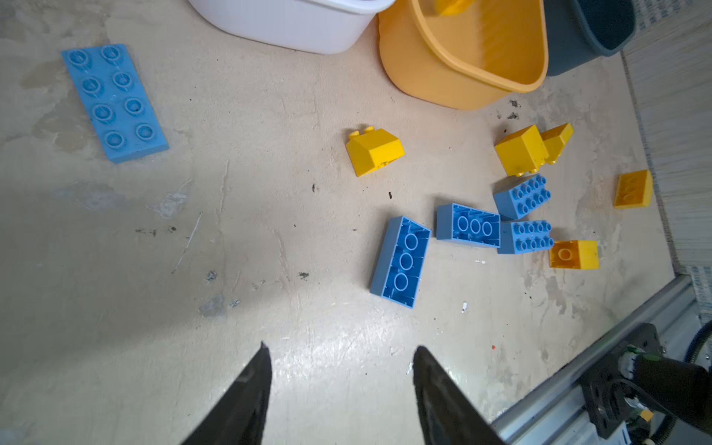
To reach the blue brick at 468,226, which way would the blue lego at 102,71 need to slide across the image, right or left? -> Right
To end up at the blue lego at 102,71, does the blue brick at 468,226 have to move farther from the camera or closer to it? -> Closer
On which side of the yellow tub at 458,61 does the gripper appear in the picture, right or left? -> Left
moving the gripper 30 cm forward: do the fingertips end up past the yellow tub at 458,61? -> Yes
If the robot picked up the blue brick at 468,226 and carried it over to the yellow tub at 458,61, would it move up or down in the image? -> Up
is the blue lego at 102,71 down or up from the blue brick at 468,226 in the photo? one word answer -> Up
